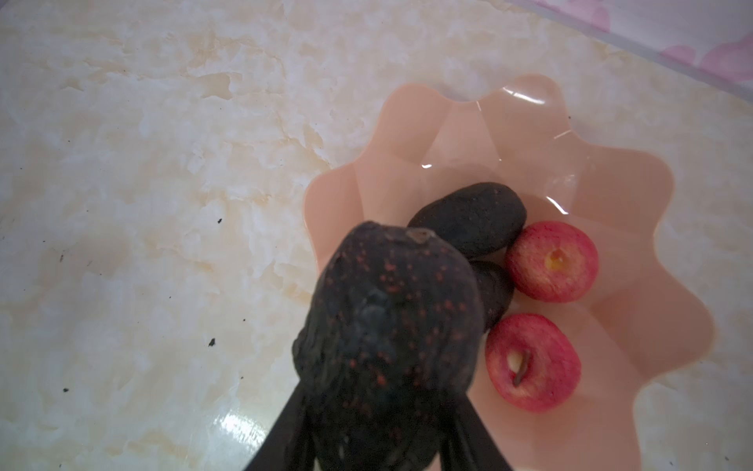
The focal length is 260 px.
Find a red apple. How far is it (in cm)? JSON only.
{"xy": [532, 357], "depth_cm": 15.9}
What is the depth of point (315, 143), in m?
0.252
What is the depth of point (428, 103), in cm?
19.4
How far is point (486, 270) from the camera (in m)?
0.184
